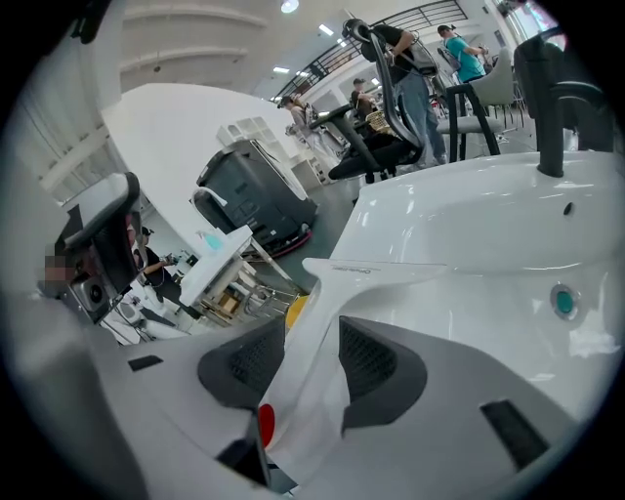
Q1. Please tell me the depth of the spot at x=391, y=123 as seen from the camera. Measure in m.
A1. 0.547

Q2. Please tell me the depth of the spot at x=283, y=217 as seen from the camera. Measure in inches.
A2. 47.4

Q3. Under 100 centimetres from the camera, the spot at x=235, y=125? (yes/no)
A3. no

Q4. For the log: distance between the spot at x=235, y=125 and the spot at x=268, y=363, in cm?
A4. 307.4

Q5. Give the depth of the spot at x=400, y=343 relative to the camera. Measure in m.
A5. 0.062

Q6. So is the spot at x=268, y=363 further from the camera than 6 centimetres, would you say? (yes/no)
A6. yes

